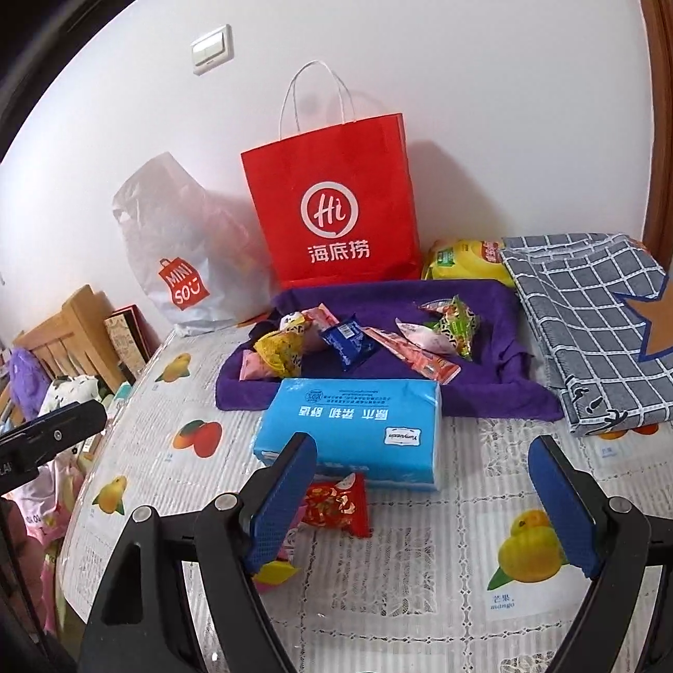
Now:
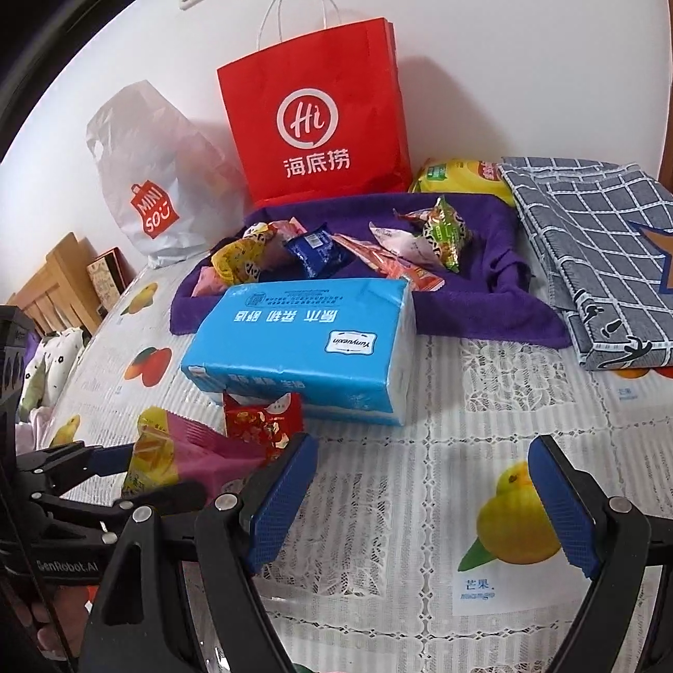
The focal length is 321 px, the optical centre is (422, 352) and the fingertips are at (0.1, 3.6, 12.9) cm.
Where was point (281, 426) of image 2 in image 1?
[349, 497]
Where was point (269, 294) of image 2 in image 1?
[326, 392]
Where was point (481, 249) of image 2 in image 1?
[489, 336]
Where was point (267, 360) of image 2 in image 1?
[333, 449]
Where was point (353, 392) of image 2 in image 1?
[404, 472]
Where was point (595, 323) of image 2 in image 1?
[581, 403]
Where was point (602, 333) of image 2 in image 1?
[586, 411]
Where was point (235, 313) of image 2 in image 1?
[298, 408]
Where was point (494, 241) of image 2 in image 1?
[500, 330]
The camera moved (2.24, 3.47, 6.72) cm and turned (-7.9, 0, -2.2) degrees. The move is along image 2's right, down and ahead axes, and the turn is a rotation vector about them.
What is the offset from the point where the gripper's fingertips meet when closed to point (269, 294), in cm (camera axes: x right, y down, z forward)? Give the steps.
In image 1: (326, 392)
Lens distortion: too large to triangulate
Depth by eye: about 20.3 cm
Right of the camera: about -10.7 cm
Down from the camera: about -4.1 cm
From the fingertips = (right, down, depth) - fingertips = (-10.7, -4.1, 20.3) - (0.1, 3.6, 12.9) = (-10.8, -7.7, 7.4) cm
Would the fingertips close on that exact spot? no
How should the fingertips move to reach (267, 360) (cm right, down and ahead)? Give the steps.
In image 1: (333, 449)
Lens distortion: too large to triangulate
Depth by eye: about 17.0 cm
Right of the camera: about -9.0 cm
Down from the camera: about 0.4 cm
From the fingertips = (right, down, depth) - fingertips = (-9.0, 0.4, 17.0) - (0.1, 3.6, 12.9) = (-9.1, -3.2, 4.1) cm
Would the fingertips close on that exact spot? no
